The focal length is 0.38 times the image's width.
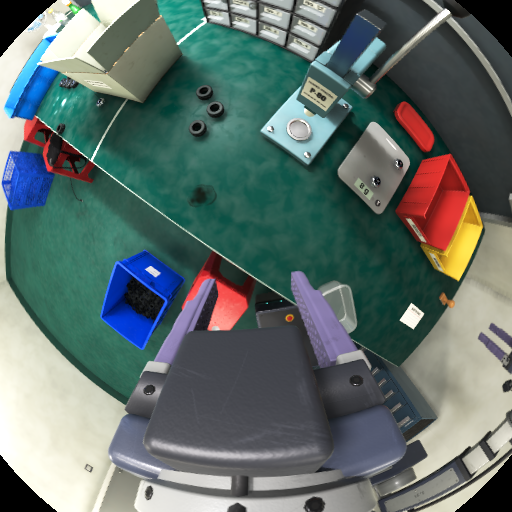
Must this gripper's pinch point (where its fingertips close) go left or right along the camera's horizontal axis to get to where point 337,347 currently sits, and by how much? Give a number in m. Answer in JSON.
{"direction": "right", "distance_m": 0.037}

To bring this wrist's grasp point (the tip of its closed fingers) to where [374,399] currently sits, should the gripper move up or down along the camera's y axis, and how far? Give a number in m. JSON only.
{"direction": "down", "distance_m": 0.017}

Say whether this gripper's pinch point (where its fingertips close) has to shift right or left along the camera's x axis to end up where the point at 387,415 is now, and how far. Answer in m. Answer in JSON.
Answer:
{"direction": "right", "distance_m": 0.037}

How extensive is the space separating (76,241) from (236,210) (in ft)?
5.65

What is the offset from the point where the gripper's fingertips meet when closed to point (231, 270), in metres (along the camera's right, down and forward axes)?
(-0.160, 0.071, 1.113)

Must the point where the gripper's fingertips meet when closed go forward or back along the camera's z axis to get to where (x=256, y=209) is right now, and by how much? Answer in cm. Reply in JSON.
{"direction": "forward", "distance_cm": 28.6}

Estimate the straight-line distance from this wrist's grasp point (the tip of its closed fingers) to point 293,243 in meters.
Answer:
0.33

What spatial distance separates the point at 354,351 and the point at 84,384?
3104 millimetres

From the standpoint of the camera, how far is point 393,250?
48.1 centimetres

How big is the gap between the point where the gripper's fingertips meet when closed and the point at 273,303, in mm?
1004

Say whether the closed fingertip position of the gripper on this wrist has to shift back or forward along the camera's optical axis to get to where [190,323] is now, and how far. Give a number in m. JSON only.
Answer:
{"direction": "back", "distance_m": 0.064}

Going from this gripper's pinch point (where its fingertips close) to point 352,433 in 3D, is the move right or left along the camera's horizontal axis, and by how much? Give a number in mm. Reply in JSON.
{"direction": "right", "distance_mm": 26}

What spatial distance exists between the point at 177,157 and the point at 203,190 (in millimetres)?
114

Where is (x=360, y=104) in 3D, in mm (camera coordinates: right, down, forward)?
(292, -424, 374)

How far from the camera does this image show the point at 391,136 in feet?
1.29

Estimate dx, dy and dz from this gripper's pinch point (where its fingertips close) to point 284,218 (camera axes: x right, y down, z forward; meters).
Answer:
(0.070, -0.114, 0.292)

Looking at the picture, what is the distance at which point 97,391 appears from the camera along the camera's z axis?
4.909ft

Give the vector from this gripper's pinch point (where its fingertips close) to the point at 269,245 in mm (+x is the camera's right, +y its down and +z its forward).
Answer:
(35, -50, 308)

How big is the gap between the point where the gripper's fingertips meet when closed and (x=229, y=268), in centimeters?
112.4

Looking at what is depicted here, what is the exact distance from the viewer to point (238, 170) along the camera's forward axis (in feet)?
1.41
